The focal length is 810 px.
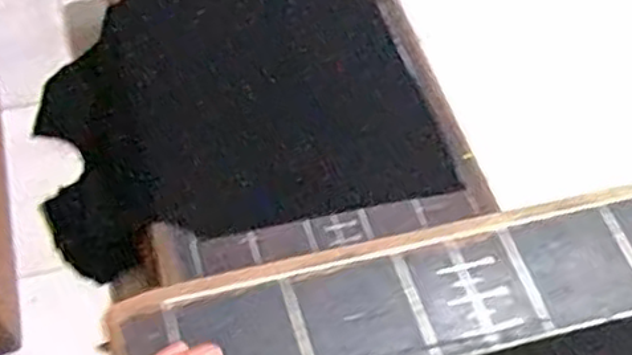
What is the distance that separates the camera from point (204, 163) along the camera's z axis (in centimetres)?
161.2

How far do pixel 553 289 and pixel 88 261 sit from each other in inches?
41.15

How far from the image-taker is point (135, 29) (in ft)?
5.64

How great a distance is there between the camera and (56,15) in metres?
1.97

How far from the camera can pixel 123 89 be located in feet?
5.62

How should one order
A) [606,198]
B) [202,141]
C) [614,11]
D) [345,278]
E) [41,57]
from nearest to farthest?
1. [345,278]
2. [606,198]
3. [202,141]
4. [41,57]
5. [614,11]

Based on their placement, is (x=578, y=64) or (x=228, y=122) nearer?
(x=228, y=122)

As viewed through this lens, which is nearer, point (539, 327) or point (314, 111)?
point (539, 327)

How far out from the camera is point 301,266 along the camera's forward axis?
696 mm

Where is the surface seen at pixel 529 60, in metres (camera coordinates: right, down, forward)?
(0.536, -0.301, 2.122)

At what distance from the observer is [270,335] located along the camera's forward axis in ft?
2.17

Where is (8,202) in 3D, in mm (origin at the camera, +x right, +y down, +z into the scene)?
(-612, 50, 1559)

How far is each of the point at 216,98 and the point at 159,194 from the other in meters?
0.25

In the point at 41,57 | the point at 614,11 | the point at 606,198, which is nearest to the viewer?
the point at 606,198

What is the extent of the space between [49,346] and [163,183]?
37.6 cm

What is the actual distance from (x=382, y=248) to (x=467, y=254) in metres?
0.07

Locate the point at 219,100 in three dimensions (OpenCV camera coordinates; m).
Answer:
(-0.205, -0.164, 1.693)

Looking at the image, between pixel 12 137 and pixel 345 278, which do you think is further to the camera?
pixel 12 137

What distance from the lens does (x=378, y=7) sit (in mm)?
1722

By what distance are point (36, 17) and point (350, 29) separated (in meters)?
0.82

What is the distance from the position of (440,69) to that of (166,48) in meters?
0.69

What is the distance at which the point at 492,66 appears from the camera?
82.09 inches

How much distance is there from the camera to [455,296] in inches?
27.86
